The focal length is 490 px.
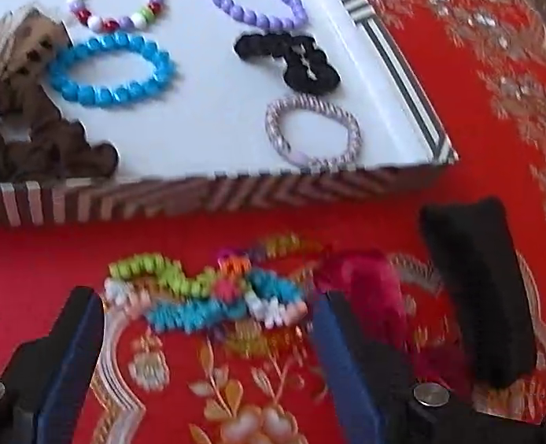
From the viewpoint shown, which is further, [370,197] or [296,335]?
[370,197]

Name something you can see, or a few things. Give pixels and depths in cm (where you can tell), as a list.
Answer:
- pale woven band [312, 132]
- striped tray [133, 196]: 19.6 cm
- blue bead bracelet [108, 72]
- purple bracelet [259, 0]
- black scrunchie [286, 57]: 29.1 cm
- black band [476, 286]

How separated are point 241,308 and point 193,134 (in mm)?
100

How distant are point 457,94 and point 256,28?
0.175 metres

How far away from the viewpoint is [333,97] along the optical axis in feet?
1.002

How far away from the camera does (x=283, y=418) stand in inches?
7.99

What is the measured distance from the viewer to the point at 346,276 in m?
0.222

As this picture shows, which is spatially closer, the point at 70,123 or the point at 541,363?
the point at 70,123

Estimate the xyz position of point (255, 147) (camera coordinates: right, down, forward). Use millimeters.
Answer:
(-9, -41, 264)

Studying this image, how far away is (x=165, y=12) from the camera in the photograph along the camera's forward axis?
29.4 centimetres

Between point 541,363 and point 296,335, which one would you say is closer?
point 296,335

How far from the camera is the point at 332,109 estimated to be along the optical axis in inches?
11.45

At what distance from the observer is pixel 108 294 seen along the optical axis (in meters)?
0.197

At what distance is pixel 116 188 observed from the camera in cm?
18.6

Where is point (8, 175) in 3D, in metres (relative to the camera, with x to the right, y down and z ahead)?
(-0.118, -0.020, 0.193)

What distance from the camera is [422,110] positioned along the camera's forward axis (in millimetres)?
286

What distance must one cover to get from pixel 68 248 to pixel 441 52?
1.145ft

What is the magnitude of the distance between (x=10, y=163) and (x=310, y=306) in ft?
0.504
